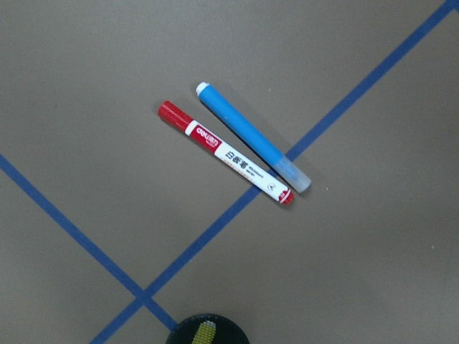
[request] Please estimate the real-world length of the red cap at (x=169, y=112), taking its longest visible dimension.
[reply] close to 29 mm
